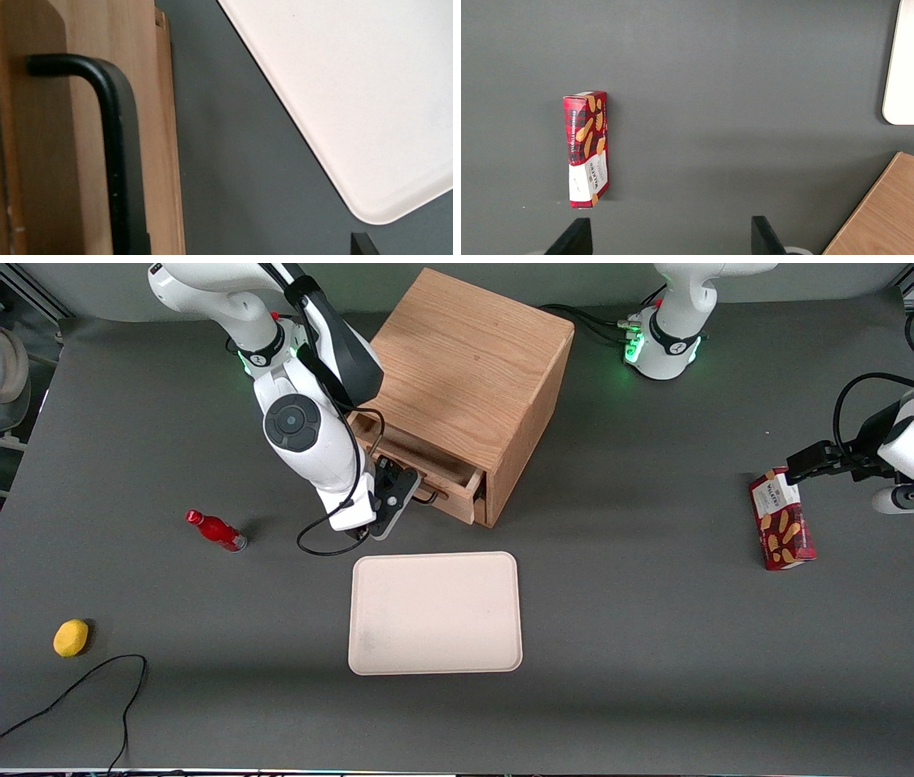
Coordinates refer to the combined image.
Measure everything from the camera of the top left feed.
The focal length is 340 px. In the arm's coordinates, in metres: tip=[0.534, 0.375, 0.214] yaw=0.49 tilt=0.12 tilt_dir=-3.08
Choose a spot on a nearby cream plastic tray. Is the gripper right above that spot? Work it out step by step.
Nearby cream plastic tray: pixel (379, 61)
Going straight down, the gripper lands at: (283, 154)
Gap right in the picture ≈ 0.104 m
Gap up in the picture ≈ 0.099 m
Picture right, in the arm's axes = (cos(yaw), sin(yaw)) = (cos(0.49), sin(0.49)) = (0.882, 0.471)
Picture up, in the arm's axes = (-sin(yaw), cos(yaw)) = (-0.471, 0.882)
Move = gap right × picture right + gap up × picture up = 0.104 × (0.882, 0.471) + 0.099 × (-0.471, 0.882) = (0.045, 0.136) m
New position = tip + move = (0.534, 0.375) + (0.045, 0.136) = (0.579, 0.511) m
Distance to move = √(0.045² + 0.136²) = 0.143 m
Lined up (within 0.02 m)? 0.143 ≥ 0.02, so no
